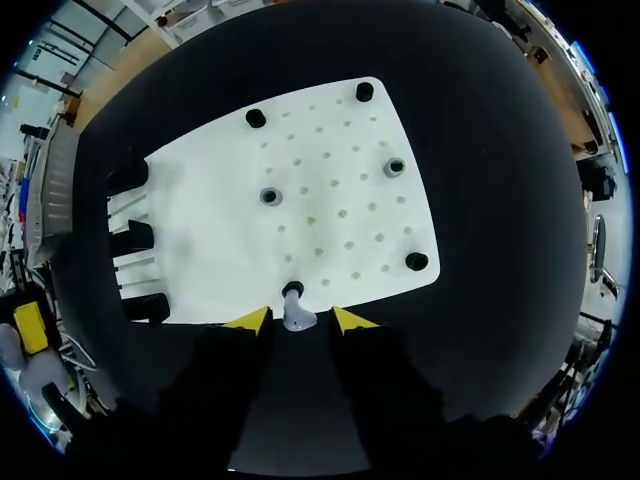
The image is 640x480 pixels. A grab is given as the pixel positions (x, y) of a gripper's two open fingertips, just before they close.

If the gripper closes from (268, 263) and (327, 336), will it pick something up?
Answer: Yes

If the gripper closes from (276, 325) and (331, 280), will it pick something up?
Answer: Yes

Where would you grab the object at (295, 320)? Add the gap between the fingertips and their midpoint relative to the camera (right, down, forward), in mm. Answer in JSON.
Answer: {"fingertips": [[278, 317], [322, 282]], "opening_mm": 36, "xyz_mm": [-5, 42, 125]}

